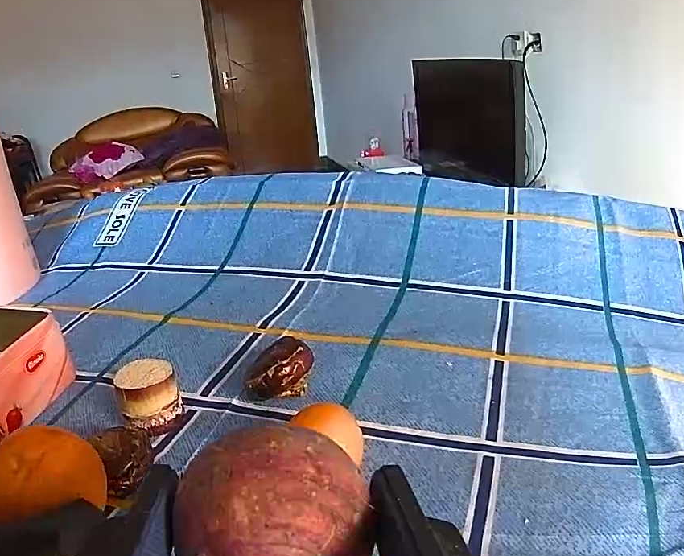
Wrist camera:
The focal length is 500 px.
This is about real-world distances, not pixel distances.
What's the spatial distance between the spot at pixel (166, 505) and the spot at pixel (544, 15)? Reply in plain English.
The distance is about 179.6 cm.
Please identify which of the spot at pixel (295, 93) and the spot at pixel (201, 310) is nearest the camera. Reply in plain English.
the spot at pixel (201, 310)
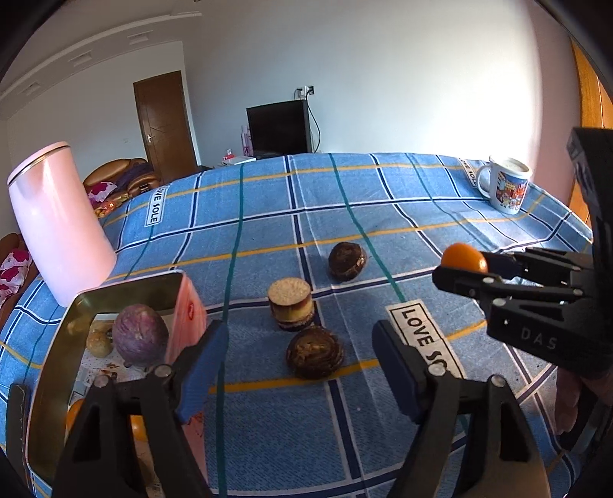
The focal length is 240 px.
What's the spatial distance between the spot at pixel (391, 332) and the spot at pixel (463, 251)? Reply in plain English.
The distance is about 9.6 cm.
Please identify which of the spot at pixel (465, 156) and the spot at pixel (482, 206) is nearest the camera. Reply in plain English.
the spot at pixel (482, 206)
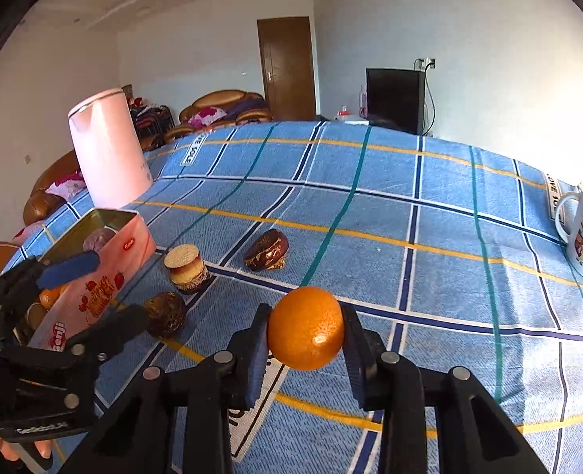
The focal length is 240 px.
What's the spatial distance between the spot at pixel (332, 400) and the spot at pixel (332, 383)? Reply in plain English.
The distance is about 1.1 cm.
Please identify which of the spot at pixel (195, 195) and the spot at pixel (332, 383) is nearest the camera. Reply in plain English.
the spot at pixel (332, 383)
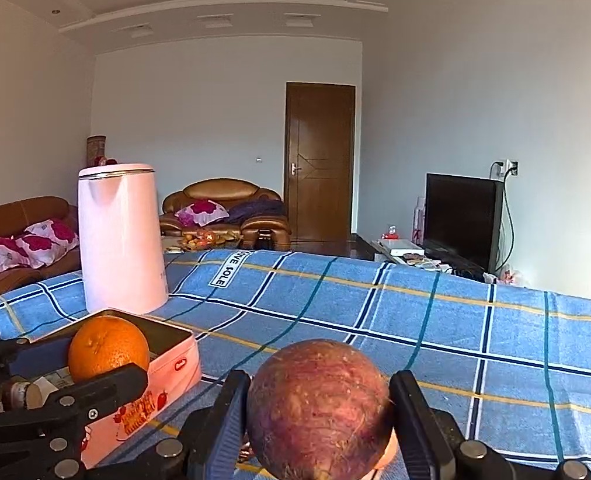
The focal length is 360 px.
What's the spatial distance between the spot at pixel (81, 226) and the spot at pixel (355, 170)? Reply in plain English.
The distance is about 434.4 cm.
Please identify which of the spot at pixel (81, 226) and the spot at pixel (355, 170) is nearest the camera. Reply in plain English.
the spot at pixel (81, 226)
